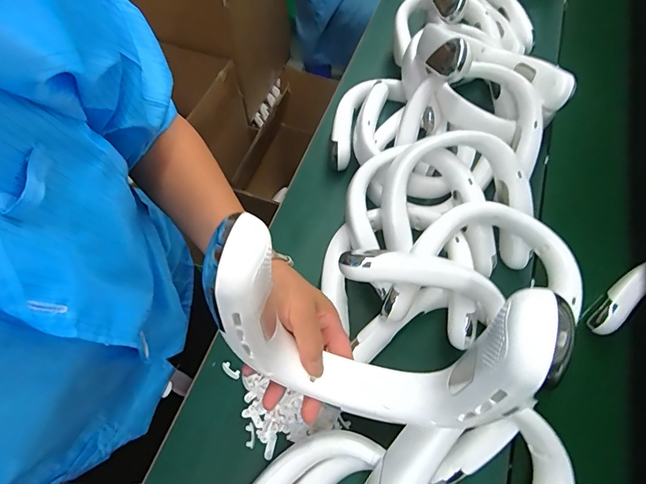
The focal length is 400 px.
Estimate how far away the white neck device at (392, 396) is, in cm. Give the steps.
Opposite edges: (204, 293), (555, 380)
True span ≈ 24.9 cm
Span in the image = √((555 - 204)² + (380 - 293)²) = 362 px
Distance = focal length × true span / span in the image = 400 × 24.9 / 362 = 27.5 cm
